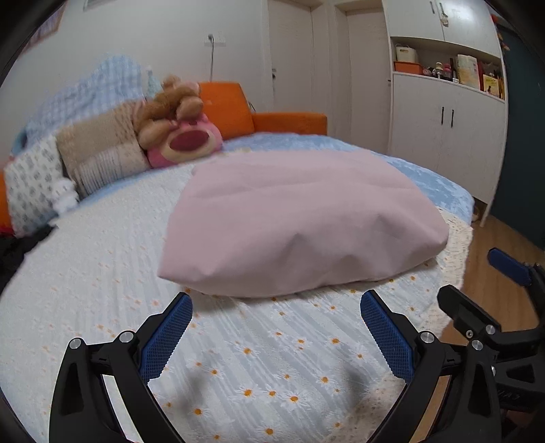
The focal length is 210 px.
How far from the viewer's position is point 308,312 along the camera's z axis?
18.6 cm

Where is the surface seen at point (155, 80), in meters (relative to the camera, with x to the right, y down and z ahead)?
(-0.603, -0.785, 0.717)

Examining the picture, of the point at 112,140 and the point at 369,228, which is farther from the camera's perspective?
the point at 112,140

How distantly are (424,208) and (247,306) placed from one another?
23.3cm

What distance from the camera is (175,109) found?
757mm

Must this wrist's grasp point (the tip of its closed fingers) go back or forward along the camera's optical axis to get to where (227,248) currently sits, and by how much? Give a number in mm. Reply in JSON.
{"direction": "forward", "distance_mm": 43}

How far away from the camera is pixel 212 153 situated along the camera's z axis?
87.3cm

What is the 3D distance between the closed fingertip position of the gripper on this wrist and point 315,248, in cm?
6.4

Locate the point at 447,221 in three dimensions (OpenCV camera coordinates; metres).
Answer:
(0.307, -0.024, 0.276)

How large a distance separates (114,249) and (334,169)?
1.221 ft

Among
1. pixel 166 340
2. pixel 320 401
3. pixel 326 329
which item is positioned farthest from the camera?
pixel 326 329

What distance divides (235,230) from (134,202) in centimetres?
44.0

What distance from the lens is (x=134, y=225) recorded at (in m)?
0.354

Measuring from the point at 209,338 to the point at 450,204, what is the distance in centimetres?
49.3

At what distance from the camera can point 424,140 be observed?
119.2 cm

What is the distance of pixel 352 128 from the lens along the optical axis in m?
2.193

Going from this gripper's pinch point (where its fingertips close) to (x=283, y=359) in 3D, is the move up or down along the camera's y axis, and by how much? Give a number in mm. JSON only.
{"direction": "down", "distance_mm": 65}

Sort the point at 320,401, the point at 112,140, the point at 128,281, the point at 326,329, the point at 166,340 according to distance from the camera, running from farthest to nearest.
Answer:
the point at 112,140 → the point at 128,281 → the point at 326,329 → the point at 320,401 → the point at 166,340

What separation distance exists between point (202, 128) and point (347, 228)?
883 millimetres

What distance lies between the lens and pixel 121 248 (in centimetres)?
29.4

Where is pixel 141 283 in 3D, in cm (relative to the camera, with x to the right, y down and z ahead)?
(-17.3, 6.4, 23.0)

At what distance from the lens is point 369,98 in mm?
1797

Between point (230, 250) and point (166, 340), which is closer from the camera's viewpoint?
point (166, 340)

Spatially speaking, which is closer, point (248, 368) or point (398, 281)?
point (248, 368)

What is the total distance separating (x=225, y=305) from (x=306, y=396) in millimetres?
118

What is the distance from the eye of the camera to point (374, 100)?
1.758 metres

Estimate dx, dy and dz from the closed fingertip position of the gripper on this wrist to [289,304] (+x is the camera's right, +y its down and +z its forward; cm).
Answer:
(1.5, 3.3, 6.6)
